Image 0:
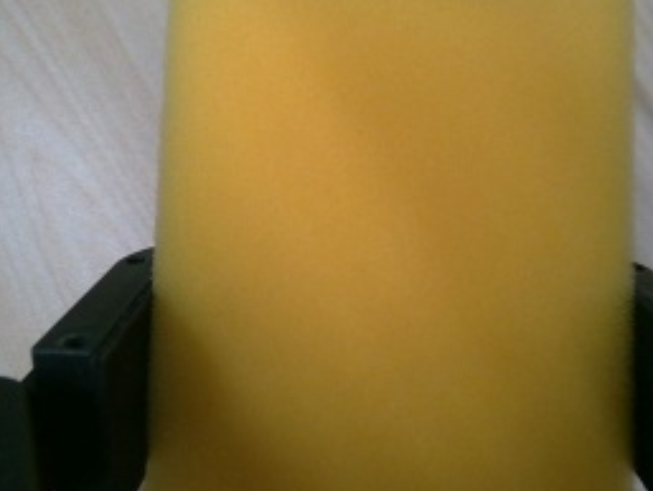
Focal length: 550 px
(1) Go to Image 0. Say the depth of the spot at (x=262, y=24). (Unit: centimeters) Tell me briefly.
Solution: It's 7.4 cm away.
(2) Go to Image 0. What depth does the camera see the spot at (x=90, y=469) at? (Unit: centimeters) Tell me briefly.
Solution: 6.8 cm or so.
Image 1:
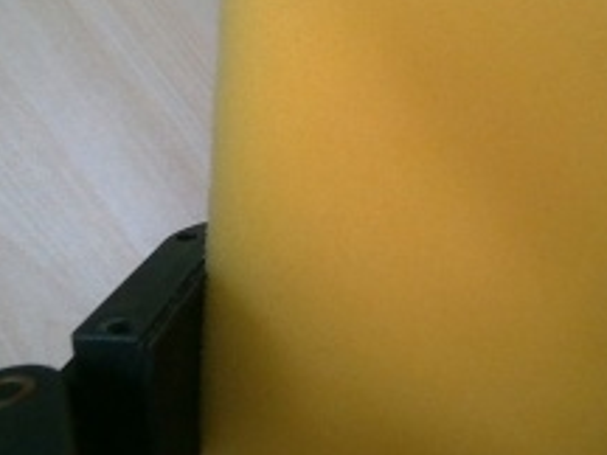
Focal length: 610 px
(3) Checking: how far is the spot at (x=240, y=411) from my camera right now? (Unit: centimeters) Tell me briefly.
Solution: It's 7.9 cm away.
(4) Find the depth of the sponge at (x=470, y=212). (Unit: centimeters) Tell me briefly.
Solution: It's 7.2 cm away.
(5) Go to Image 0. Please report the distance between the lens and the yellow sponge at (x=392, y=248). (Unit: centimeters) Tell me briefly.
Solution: Maybe 7.5 cm.
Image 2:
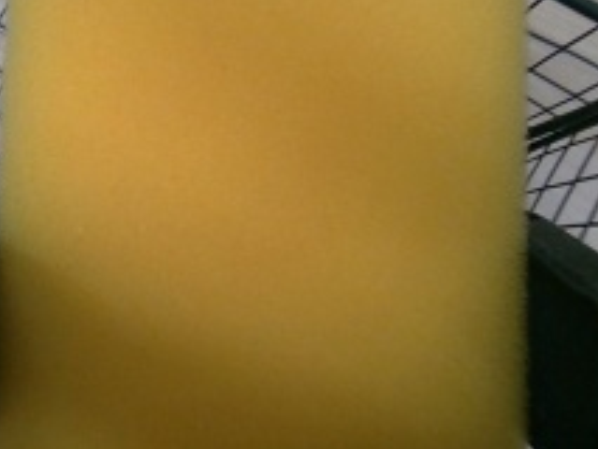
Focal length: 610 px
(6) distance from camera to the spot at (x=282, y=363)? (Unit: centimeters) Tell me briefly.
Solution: It's 7.6 cm away.
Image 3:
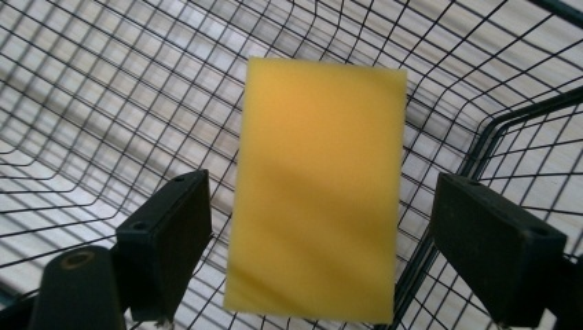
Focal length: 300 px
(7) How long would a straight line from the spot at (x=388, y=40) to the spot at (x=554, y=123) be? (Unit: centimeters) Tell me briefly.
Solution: Just about 9.8 cm.
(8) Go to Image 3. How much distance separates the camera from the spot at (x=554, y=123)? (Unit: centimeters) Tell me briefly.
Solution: Somewhere near 15.3 cm.
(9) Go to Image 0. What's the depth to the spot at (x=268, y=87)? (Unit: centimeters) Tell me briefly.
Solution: 7.4 cm or so.
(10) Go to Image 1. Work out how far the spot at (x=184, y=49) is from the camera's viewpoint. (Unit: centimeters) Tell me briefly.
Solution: It's roughly 20.6 cm from the lens.
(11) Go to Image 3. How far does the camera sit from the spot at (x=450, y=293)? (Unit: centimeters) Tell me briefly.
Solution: 15.2 cm from the camera.
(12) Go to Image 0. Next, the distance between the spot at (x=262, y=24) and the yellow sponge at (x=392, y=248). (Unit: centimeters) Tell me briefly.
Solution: Estimated: 3.5 cm.
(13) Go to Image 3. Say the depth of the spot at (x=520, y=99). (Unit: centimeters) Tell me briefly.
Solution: I'd say 15.2 cm.
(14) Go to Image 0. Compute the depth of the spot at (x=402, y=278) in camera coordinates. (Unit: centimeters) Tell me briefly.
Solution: Maybe 7.5 cm.
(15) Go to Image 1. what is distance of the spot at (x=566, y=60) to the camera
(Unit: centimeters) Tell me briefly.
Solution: Its depth is about 7.0 cm.
